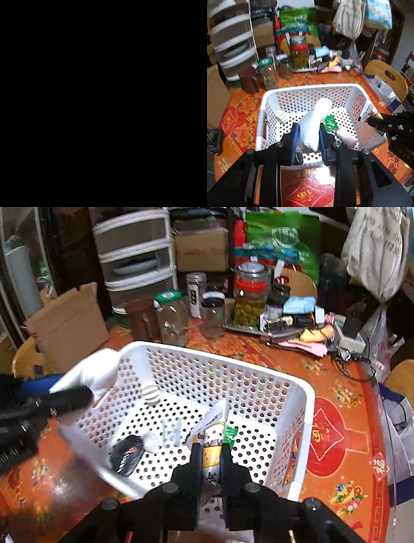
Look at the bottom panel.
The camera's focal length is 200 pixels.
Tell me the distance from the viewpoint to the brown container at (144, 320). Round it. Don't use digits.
nineteen inches

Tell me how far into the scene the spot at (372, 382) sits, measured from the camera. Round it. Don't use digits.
sixteen inches

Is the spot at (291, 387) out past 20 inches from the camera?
no

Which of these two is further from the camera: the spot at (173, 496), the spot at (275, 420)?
the spot at (275, 420)

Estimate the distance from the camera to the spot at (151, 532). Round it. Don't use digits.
two inches

